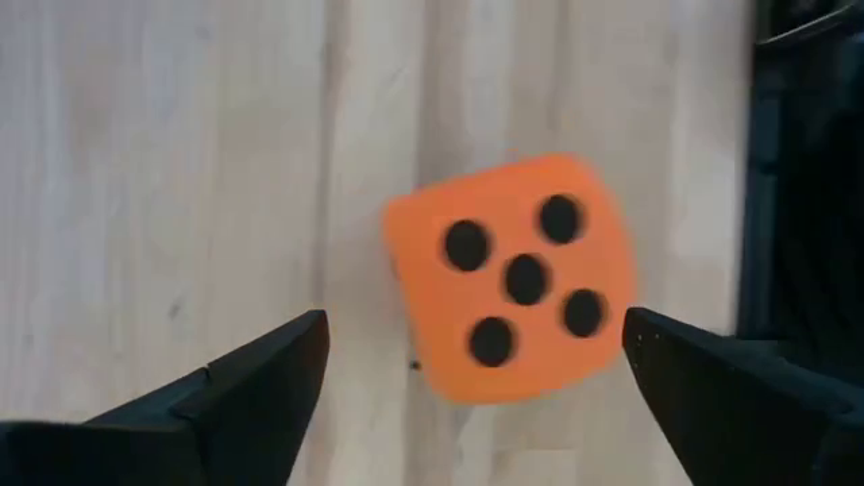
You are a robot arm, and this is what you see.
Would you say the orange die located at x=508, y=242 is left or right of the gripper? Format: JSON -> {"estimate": "right"}
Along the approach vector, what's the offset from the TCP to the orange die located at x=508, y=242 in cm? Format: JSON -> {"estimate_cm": 3.8}
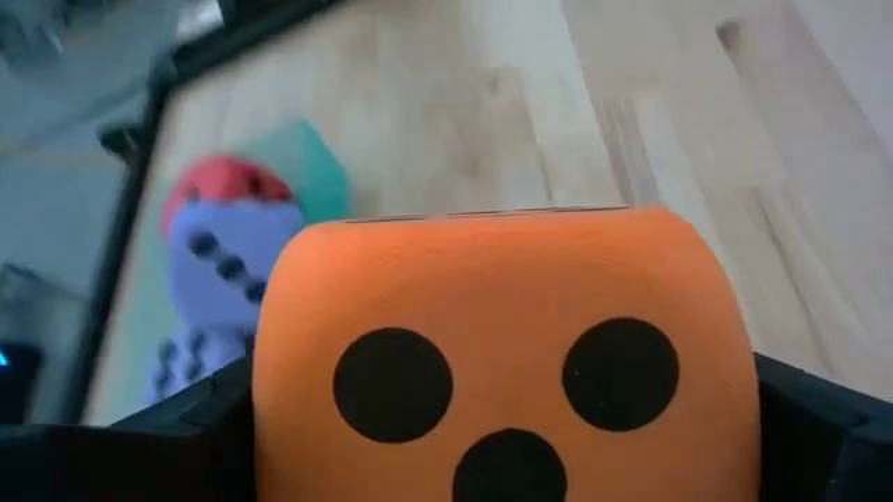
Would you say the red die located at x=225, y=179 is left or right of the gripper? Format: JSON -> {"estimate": "left"}
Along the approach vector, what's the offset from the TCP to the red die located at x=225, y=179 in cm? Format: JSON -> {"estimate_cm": 25.3}
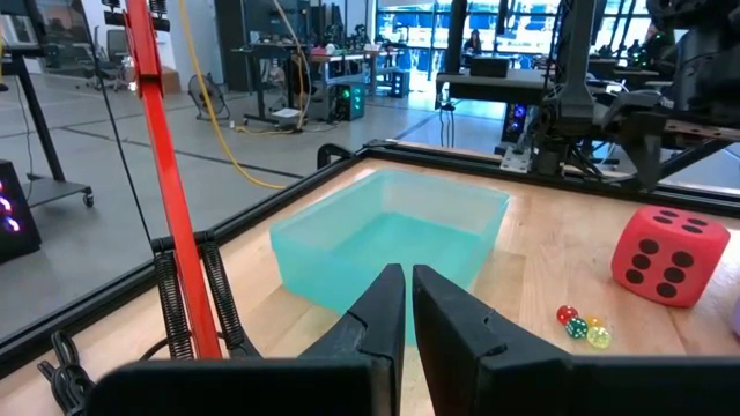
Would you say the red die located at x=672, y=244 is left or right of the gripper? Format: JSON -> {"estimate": "right"}
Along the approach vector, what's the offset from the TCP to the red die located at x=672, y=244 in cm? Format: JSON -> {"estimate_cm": 24.0}
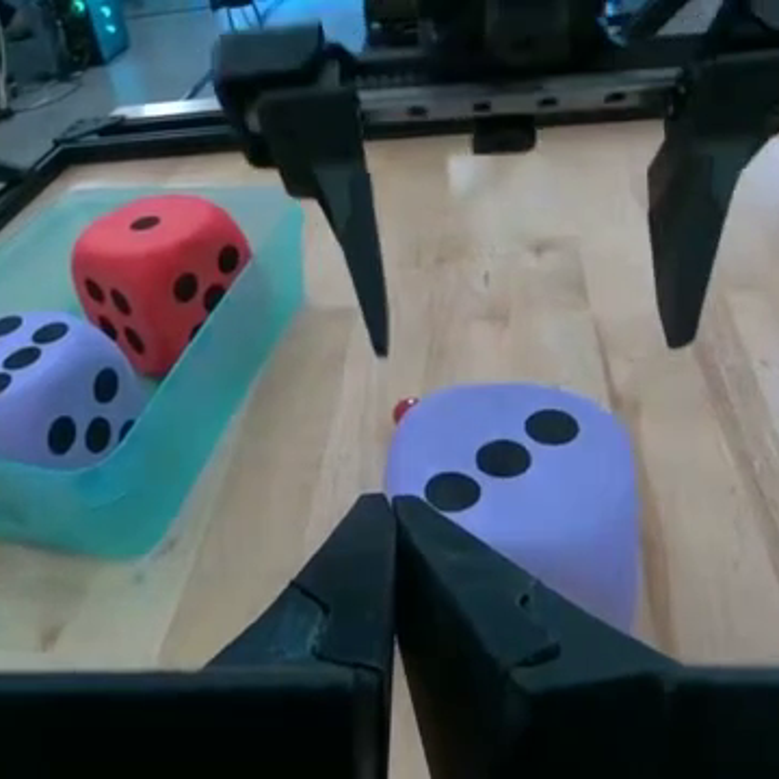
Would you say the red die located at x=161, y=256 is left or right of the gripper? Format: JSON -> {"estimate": "left"}
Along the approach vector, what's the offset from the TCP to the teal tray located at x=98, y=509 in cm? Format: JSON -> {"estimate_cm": 16.1}
